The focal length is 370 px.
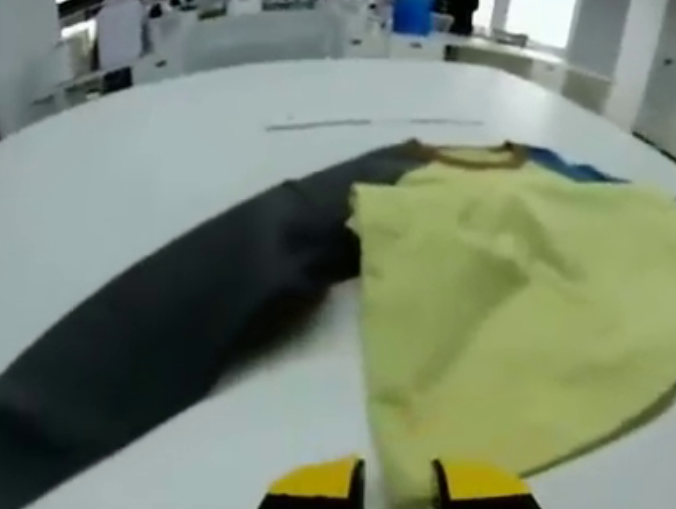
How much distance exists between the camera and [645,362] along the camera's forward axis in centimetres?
14.8

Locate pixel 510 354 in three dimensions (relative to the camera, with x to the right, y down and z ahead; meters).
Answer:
(0.084, 0.047, 0.161)

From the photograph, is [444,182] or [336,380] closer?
[336,380]

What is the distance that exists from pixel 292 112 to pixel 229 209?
0.901 ft

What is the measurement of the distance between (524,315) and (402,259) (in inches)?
2.94

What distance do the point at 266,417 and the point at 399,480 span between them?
63 mm

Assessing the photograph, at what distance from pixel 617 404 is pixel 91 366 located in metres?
0.279

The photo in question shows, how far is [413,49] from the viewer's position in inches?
84.74

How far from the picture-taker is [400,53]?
215.0 centimetres

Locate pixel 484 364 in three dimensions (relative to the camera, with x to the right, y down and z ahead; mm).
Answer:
(69, 51, 159)

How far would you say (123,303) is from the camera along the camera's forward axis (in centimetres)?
20.2

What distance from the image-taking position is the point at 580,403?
136mm

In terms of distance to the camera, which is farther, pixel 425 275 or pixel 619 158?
pixel 619 158

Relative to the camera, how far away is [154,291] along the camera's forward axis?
8.25 inches

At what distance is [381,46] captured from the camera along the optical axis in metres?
2.101

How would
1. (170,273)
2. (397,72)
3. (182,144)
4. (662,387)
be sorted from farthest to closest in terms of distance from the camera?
(397,72) → (182,144) → (170,273) → (662,387)

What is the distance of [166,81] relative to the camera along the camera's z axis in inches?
32.93

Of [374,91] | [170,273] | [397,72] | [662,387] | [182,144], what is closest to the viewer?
[662,387]

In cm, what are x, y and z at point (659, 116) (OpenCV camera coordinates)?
(363.5, -184.3, 293.0)

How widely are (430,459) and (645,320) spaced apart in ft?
0.555

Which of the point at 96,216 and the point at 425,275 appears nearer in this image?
the point at 425,275

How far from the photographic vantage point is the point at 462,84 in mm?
694

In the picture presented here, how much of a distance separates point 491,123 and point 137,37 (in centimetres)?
235.1
